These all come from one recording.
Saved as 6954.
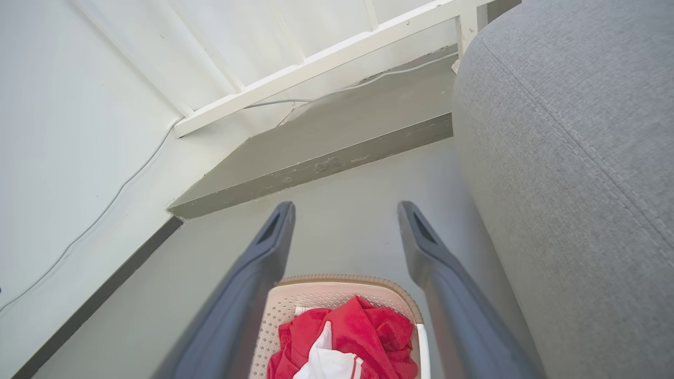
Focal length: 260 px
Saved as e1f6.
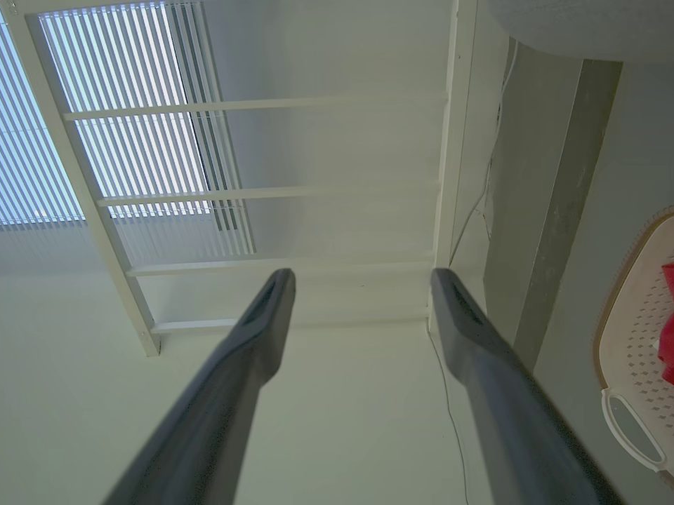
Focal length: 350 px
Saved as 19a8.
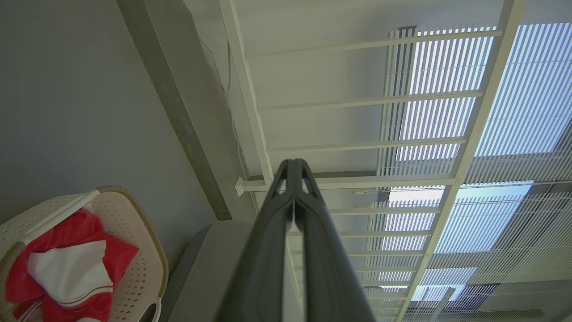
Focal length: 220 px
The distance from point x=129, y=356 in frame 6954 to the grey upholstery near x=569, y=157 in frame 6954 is 925 mm.
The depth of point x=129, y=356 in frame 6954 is 620 mm.
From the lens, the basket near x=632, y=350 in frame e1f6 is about 448 mm away.
